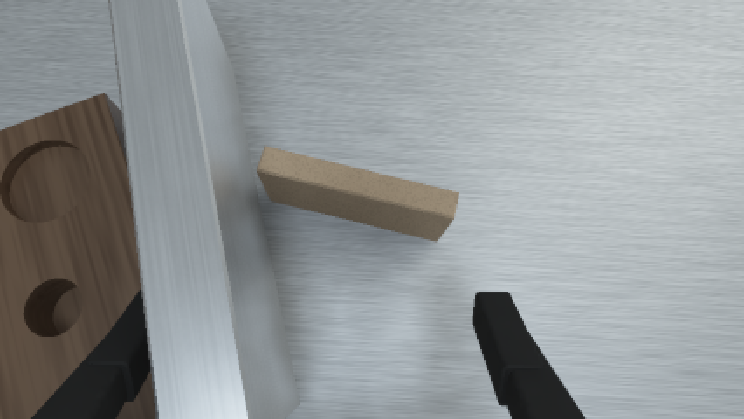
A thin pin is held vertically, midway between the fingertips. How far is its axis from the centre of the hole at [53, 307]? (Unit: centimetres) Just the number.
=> 9.6
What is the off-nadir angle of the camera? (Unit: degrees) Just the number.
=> 16
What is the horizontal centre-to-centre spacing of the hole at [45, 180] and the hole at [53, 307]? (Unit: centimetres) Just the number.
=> 4.8
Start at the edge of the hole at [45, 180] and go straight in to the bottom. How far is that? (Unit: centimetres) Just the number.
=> 0.6
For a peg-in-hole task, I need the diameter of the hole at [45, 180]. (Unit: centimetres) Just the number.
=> 3.3
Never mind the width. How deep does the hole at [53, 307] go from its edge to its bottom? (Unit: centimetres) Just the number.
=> 1.9
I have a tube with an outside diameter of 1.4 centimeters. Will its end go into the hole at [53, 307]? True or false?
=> True.
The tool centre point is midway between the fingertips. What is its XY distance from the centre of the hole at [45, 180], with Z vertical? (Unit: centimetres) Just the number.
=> 11.9
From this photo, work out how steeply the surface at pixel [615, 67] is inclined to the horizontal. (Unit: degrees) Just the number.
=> 0
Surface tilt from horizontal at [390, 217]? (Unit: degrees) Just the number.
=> 90
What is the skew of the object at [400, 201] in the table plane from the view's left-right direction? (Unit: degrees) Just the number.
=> 14
